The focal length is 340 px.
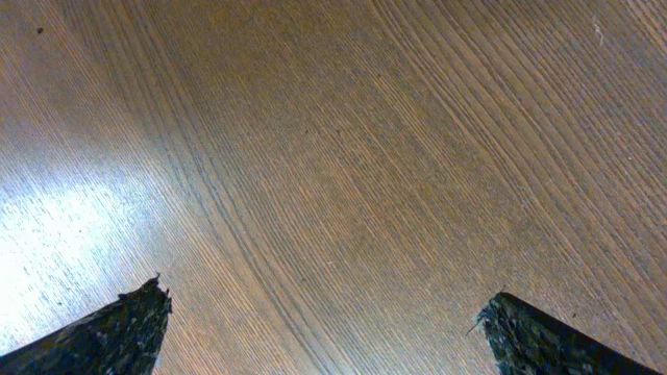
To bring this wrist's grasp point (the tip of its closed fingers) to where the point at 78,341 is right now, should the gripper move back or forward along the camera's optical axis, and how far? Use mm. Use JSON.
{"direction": "back", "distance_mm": 32}

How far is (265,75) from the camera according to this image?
222 millimetres

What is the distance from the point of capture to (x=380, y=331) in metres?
0.213

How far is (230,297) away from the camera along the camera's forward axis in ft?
0.755

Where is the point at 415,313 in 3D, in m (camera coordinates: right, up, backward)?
(0.050, -0.077, -0.209)

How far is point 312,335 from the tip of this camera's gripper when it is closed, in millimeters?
142

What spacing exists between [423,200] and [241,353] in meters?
0.160

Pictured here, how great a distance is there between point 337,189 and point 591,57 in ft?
0.536

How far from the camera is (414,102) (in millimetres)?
206

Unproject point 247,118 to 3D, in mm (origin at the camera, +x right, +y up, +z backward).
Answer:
(-58, 47, -224)

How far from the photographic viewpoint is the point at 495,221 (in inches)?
7.86

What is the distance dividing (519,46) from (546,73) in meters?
0.022

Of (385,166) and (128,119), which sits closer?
(385,166)

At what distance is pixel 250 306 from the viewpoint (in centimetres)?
22.8

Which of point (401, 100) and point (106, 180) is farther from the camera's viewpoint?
point (106, 180)

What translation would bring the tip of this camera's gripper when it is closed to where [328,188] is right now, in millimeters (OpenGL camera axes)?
(-2, 34, -121)

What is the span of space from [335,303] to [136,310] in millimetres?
153

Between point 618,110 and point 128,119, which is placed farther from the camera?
point 128,119

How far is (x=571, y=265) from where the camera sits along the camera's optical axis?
193 mm

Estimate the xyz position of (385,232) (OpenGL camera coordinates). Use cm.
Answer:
(3.2, -2.8, -21.1)

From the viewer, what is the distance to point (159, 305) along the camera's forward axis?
0.091 m

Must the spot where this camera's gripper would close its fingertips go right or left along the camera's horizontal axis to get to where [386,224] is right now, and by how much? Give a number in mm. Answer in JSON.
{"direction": "right", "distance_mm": 33}

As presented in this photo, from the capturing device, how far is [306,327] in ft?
0.727

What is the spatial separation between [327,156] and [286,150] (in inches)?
1.10

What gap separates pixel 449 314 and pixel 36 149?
318 millimetres
